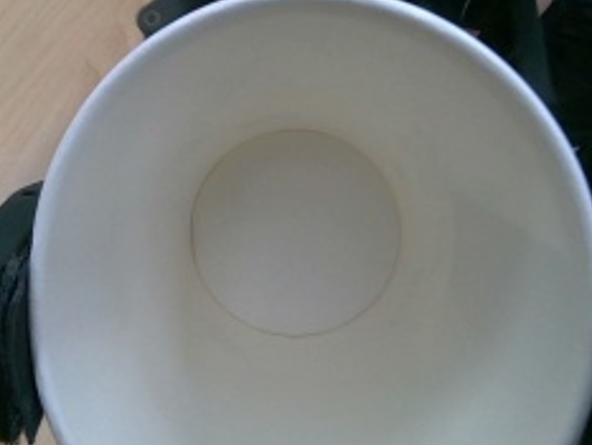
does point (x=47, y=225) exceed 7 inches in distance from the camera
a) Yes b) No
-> b)
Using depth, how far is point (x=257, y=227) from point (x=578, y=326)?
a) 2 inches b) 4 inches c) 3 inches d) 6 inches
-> c)
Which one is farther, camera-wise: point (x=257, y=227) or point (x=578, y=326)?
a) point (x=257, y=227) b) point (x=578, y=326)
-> a)
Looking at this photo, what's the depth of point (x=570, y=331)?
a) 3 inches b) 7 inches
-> a)
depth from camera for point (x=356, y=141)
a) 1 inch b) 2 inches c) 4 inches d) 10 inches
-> c)
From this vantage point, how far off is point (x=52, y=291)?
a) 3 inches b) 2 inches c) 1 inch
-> a)
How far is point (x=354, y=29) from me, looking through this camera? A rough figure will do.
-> 3 inches
